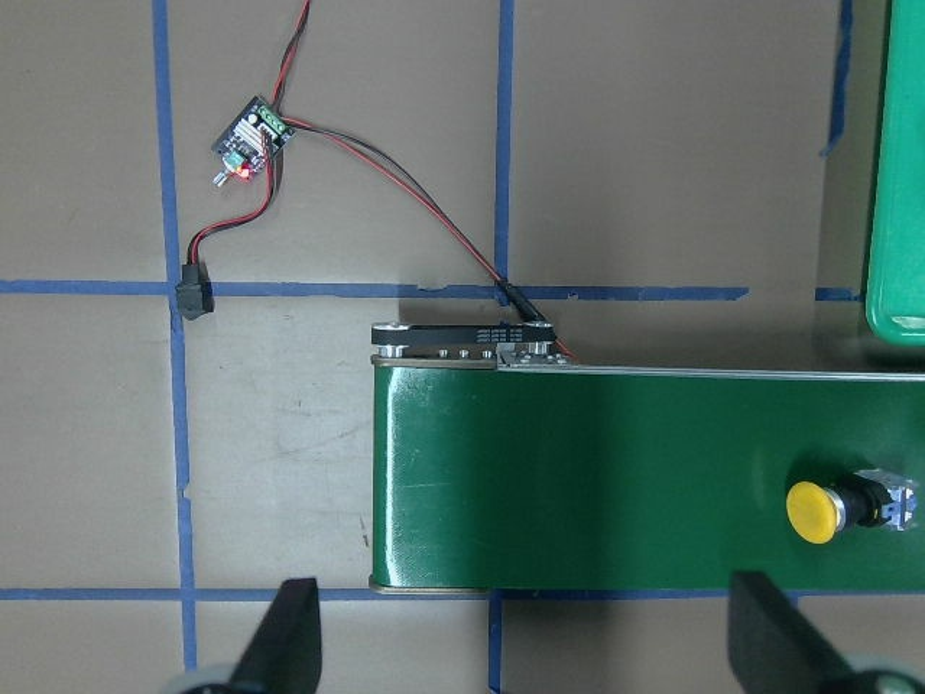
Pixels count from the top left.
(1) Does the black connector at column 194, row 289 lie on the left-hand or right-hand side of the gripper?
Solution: Hmm, left.
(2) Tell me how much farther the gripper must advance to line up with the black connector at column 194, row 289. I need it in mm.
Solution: 321 mm from the fingertips.
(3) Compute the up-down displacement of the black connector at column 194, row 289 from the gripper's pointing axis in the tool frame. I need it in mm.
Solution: Roughly 64 mm up.
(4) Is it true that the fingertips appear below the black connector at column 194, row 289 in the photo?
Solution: Yes.
